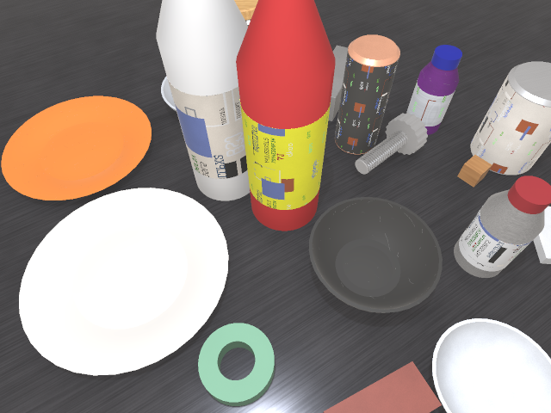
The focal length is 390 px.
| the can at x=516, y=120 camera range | 41.1 cm |
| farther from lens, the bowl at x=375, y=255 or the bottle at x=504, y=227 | the bowl |
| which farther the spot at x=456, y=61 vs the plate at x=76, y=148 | the plate at x=76, y=148 |
